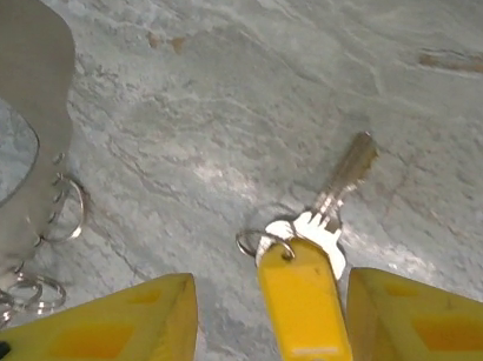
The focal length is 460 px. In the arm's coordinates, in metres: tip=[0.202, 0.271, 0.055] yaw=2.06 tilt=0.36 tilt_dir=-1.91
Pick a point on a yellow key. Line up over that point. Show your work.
Yellow key: at (302, 303)
Where the gripper would land: (306, 217)
Gap right in the picture: about -0.002 m
Gap up in the picture: about -0.026 m
Picture right, in the arm's axes = (cos(yaw), sin(yaw)) = (cos(2.06), sin(2.06)) = (-0.470, 0.883)
Picture up, in the arm's axes = (-sin(yaw), cos(yaw)) = (-0.883, -0.470)
Move = gap right * picture right + gap up * picture up = -0.002 * (-0.470, 0.883) + (-0.026) * (-0.883, -0.470) = (0.024, 0.010) m
Target = tip + move = (0.202, 0.271) + (0.024, 0.010) = (0.226, 0.281) m
Distance to move = sqrt(0.024^2 + 0.010^2) = 0.026 m
Lined up before the move (within 0.02 m)? 0.026 >= 0.02, so no
